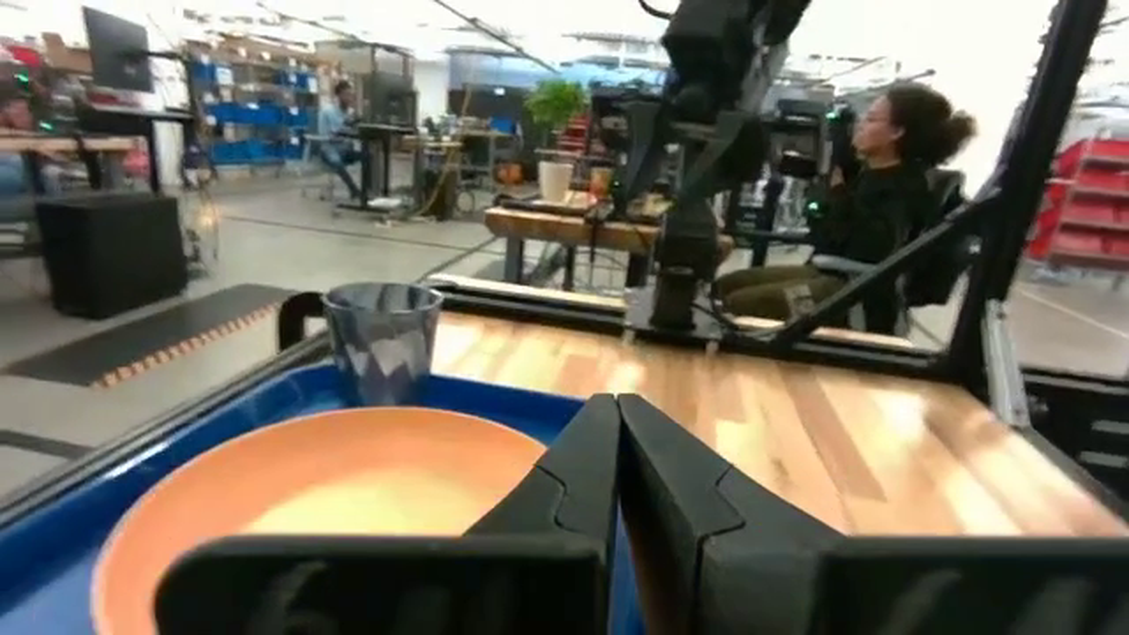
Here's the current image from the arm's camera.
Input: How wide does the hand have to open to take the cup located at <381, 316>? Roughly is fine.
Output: That'd be about 74 mm.
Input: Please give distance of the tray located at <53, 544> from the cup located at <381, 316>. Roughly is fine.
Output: It comes to 222 mm.
